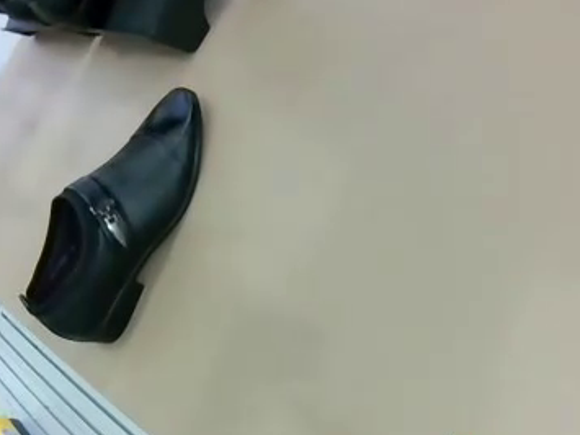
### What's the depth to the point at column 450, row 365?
384 mm

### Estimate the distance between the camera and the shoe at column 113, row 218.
527 mm

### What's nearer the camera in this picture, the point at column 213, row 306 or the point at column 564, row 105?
the point at column 564, row 105

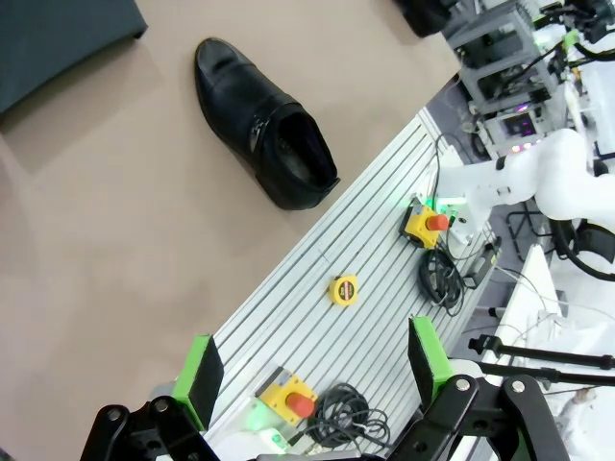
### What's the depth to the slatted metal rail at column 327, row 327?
693 mm

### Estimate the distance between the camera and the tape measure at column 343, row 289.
697 mm

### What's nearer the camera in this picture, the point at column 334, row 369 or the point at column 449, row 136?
the point at column 334, row 369

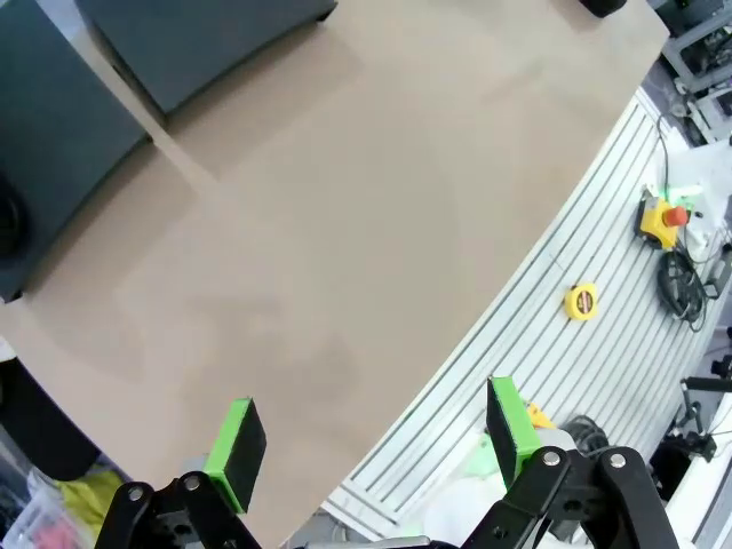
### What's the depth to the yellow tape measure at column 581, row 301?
640 mm

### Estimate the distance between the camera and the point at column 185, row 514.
90 mm

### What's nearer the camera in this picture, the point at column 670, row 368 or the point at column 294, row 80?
the point at column 294, row 80

